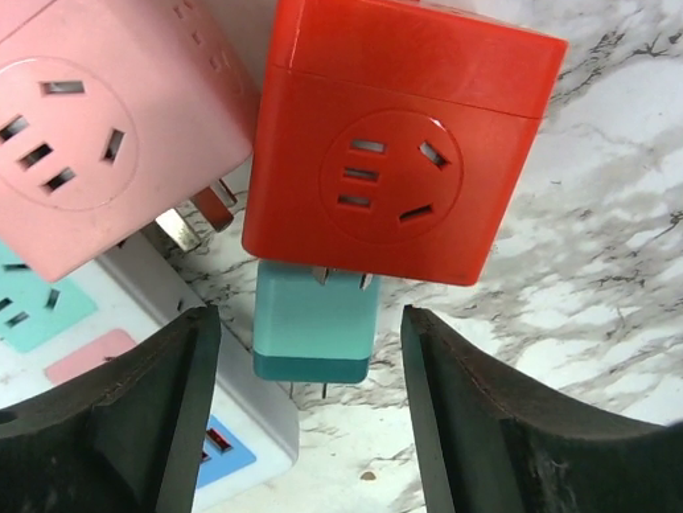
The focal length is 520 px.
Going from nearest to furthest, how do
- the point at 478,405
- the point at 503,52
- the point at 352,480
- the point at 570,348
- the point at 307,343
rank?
the point at 478,405 → the point at 503,52 → the point at 307,343 → the point at 570,348 → the point at 352,480

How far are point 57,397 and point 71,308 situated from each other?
79 millimetres

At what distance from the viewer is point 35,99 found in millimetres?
97

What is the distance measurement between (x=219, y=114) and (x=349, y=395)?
0.15 m

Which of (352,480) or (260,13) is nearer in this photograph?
(260,13)

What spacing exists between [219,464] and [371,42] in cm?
16.2

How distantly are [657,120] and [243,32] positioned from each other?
139 mm

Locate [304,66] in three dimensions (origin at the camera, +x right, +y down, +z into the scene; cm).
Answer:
(-0.7, -3.6, 9.8)

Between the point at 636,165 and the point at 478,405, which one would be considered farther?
the point at 636,165

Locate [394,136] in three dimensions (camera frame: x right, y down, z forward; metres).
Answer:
(0.011, -0.025, 0.107)

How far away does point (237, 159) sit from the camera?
4.20 inches

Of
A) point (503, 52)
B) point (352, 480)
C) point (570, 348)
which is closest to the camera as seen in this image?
point (503, 52)

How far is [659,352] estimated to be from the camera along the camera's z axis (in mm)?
229

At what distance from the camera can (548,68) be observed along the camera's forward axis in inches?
4.08

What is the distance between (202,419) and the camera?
13.1 centimetres

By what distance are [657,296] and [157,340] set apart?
19.7cm

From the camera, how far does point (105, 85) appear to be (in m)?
0.10

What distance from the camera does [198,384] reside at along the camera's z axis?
12.6 centimetres

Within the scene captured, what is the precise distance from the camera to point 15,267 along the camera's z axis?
0.15m

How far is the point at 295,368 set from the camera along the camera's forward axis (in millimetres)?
178

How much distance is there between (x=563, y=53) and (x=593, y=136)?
82mm

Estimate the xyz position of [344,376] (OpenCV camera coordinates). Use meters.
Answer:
(0.001, 0.042, 0.181)
